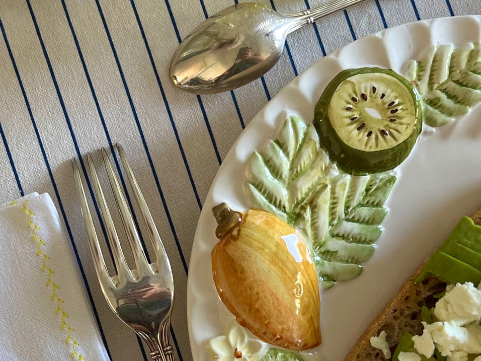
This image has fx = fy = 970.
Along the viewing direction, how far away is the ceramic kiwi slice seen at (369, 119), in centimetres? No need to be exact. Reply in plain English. The z-distance from the camera to the ceramic kiwi slice seen at (369, 119) is 35cm.
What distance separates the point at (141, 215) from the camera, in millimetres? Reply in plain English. In camera coordinates, the point at (141, 215) has a depth of 378mm.
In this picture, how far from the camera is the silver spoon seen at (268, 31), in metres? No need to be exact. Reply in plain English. Relative to the camera, the silver spoon seen at (268, 31) sits at a depth of 0.37m.
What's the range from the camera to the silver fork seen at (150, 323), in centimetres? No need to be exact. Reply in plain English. The range from the camera to the silver fork seen at (150, 323) is 36cm.
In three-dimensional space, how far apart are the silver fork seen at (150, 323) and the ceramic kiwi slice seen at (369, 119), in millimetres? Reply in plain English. Measured in 3D, the distance from the silver fork seen at (150, 323) to the ceramic kiwi slice seen at (369, 119) is 110mm.
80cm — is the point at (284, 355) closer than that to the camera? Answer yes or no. yes
